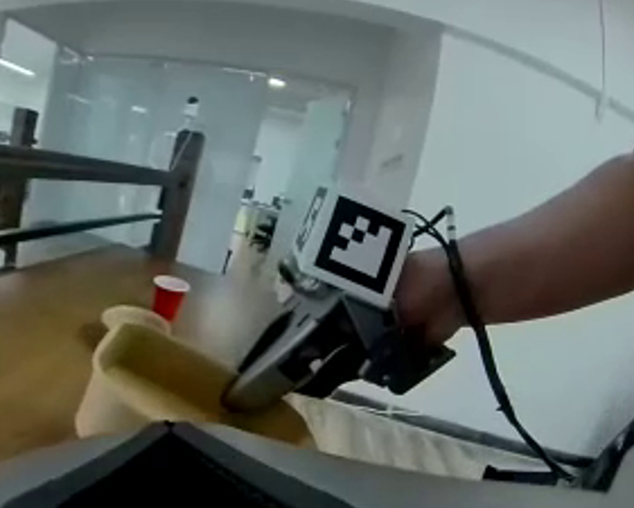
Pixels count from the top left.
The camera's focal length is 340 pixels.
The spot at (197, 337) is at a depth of 64.7cm.
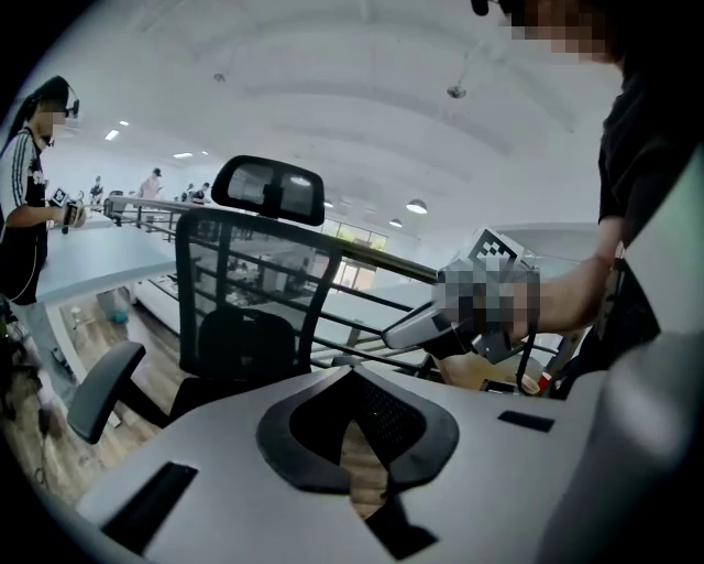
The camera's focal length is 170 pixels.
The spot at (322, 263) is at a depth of 57.8cm.
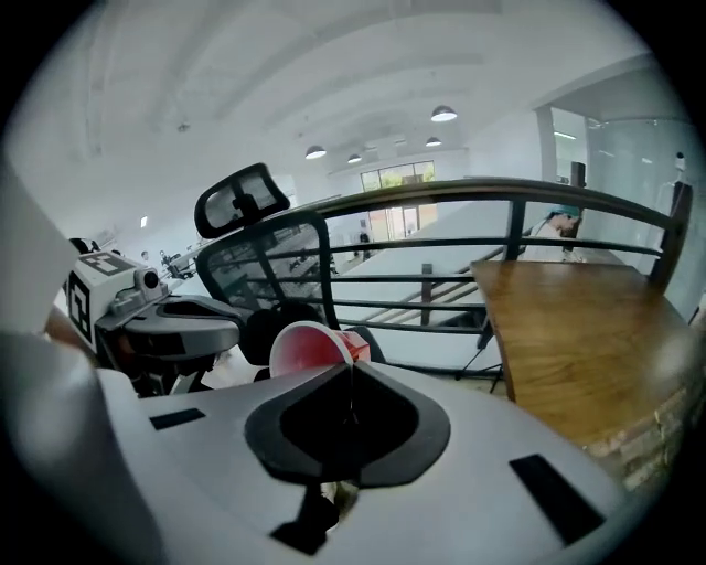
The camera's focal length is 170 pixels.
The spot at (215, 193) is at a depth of 44.2cm.
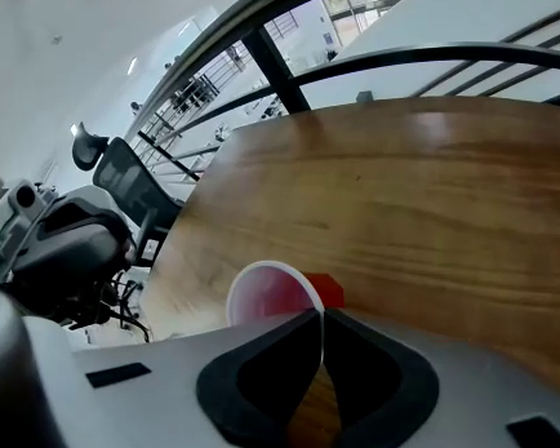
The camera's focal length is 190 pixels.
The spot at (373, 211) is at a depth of 22.6cm.
